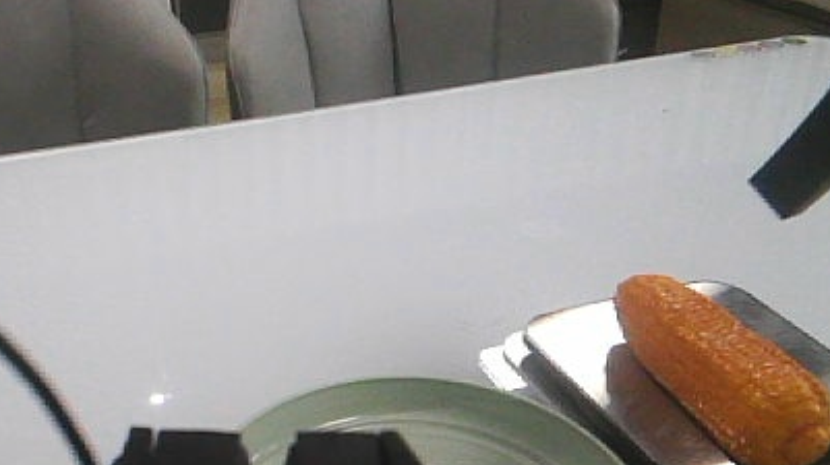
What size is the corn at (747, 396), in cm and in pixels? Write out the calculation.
True span ≈ 12.4 cm
Endpoints: (618, 292), (821, 455)
Span in pixels = √((821 − 618)² + (455 − 292)²) = 260 px
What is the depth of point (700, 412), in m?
0.46
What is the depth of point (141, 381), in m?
0.59
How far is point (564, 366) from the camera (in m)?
0.52
